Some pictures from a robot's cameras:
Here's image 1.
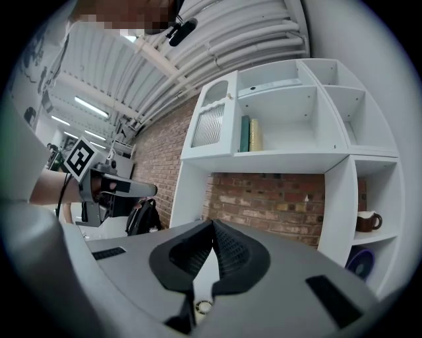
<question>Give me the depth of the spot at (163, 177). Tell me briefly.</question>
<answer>Somewhere near 124.4 cm.</answer>
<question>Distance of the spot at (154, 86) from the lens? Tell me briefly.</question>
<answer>Approximately 168.0 cm.</answer>
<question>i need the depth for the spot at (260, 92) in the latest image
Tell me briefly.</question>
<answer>Estimated at 39.5 cm.</answer>
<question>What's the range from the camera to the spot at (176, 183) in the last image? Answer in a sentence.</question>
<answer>It's roughly 106.6 cm from the lens.</answer>
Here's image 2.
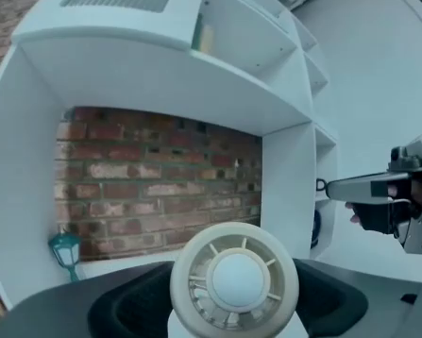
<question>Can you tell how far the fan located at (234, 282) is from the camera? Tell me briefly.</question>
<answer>About 6.2 cm.</answer>
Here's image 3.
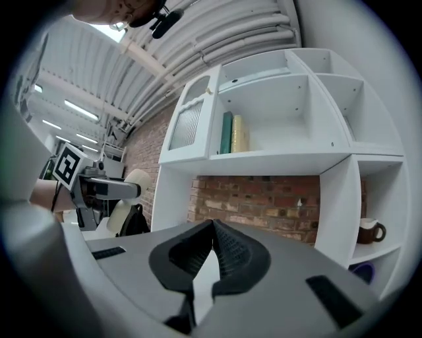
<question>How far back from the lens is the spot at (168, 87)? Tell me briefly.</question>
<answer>Roughly 124.7 cm from the viewpoint.</answer>
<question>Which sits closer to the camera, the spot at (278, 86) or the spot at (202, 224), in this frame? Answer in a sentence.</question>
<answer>That would be the spot at (202, 224).</answer>
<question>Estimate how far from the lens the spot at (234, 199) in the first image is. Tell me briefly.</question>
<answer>About 66.7 cm from the camera.</answer>
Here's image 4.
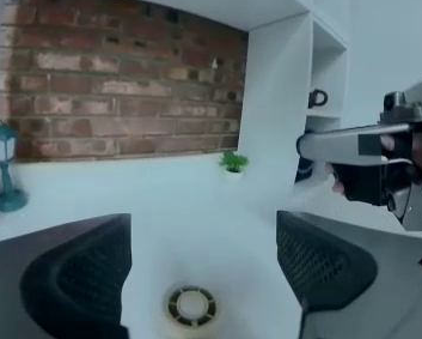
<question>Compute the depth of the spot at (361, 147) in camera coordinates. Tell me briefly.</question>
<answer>Roughly 12.9 cm.</answer>
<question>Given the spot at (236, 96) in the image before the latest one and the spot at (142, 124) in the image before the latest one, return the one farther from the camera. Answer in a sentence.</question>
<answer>That would be the spot at (142, 124) in the image before the latest one.</answer>
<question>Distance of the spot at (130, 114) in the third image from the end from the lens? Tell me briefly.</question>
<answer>47.3 cm.</answer>
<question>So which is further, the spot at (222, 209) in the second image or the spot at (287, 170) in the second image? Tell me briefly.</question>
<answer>the spot at (222, 209) in the second image</answer>
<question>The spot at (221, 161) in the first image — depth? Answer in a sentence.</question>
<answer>I'd estimate 48.4 cm.</answer>
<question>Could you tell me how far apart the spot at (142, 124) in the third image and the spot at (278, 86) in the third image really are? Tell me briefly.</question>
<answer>Straight line: 301.8 cm.</answer>
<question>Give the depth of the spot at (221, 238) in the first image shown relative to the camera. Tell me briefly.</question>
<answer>About 8.8 cm from the camera.</answer>
